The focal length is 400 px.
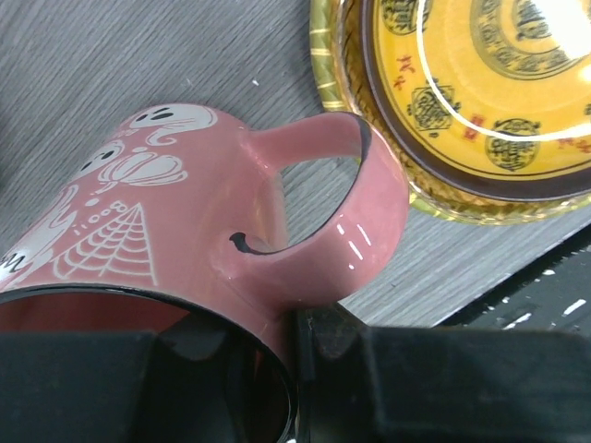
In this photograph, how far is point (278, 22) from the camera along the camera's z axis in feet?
0.599

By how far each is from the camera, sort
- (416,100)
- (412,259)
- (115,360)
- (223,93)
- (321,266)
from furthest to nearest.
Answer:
(412,259) → (223,93) → (416,100) → (321,266) → (115,360)

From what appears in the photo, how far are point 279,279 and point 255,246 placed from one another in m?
0.014

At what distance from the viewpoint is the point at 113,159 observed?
0.120 meters

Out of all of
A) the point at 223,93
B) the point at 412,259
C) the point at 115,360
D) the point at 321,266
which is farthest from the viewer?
the point at 412,259

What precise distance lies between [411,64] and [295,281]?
0.118 m

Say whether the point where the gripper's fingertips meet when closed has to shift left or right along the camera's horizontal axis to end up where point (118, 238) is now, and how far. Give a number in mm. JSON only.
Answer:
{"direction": "left", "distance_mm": 30}

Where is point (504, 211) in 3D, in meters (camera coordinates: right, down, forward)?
(0.096, -0.004, 0.187)

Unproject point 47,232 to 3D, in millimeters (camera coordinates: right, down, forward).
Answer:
(-61, 3, 95)

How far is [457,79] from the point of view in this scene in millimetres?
168

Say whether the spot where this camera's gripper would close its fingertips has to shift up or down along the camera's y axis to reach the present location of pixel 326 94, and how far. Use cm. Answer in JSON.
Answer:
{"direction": "up", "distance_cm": 7.4}

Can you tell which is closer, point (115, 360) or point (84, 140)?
point (115, 360)

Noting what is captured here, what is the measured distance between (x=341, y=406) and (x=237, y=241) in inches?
2.10

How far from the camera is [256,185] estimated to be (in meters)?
0.124

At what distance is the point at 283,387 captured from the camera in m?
0.103

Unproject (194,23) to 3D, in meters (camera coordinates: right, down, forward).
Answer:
(-0.047, -0.092, 0.182)

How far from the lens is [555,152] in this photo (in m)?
0.177

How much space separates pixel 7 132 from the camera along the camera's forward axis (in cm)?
19.8

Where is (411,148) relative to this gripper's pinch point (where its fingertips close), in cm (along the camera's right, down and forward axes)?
(5.9, -5.0, 2.5)

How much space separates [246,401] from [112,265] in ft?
0.152

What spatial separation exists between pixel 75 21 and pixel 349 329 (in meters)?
0.190

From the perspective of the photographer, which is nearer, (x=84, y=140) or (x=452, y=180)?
(x=452, y=180)

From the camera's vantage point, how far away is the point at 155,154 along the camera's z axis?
4.66 inches

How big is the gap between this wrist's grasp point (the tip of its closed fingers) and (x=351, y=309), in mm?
103

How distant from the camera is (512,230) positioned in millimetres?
220

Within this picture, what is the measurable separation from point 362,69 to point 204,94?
78mm

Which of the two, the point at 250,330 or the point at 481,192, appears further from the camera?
the point at 481,192
